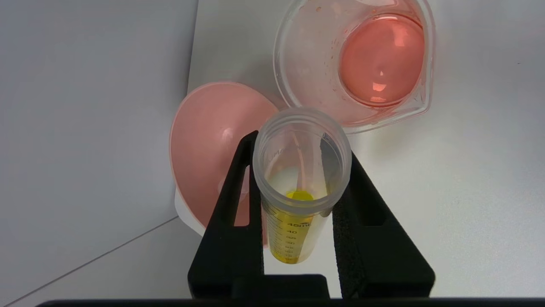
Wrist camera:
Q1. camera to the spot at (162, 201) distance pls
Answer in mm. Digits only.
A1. 393

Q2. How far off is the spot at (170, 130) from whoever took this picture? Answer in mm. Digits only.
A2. 267

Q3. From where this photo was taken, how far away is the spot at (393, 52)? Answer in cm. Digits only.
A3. 21.7

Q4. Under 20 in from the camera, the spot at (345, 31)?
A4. yes

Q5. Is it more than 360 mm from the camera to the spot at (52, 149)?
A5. no

